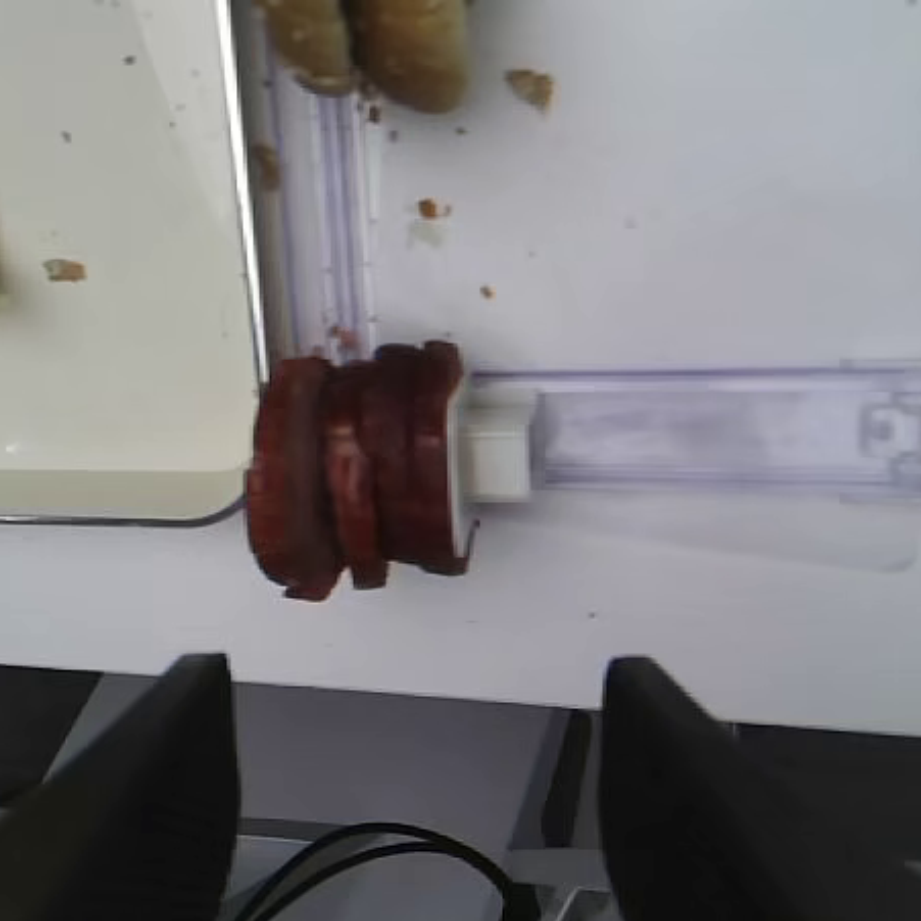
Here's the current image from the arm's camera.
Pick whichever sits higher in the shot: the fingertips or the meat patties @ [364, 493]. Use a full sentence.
In the shot, the meat patties @ [364, 493] appears higher than the fingertips.
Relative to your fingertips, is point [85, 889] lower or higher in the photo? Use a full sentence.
In the photo, point [85, 889] appears lower than the fingertips.
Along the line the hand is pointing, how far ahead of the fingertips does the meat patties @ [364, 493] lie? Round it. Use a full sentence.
The forward distance from the fingertips along the tool axis to the meat patties @ [364, 493] is 5 inches.
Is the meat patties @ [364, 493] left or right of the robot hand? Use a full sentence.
Aligning the TCP with the meat patties @ [364, 493] requires a shift to the left.
